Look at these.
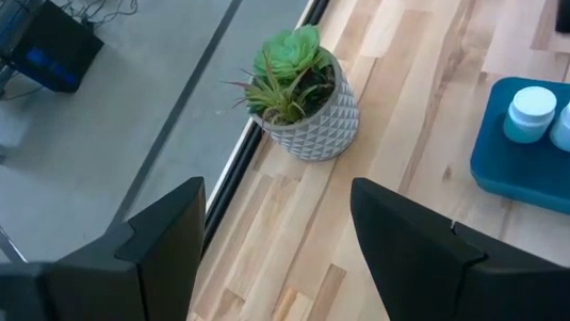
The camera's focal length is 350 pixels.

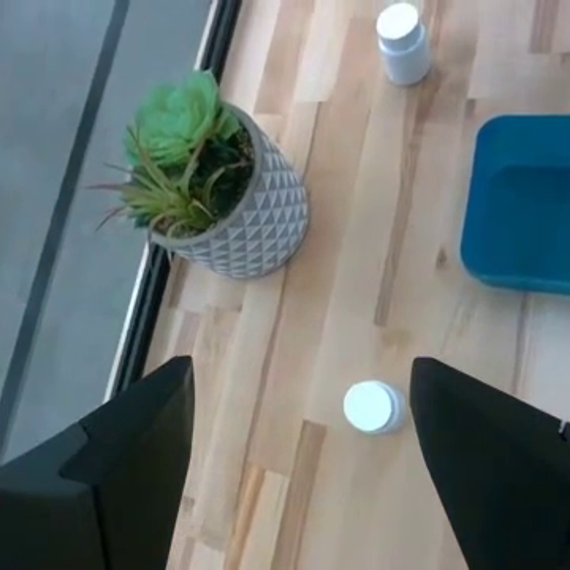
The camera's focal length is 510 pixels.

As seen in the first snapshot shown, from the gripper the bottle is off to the right.
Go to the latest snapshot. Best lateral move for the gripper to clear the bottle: left.
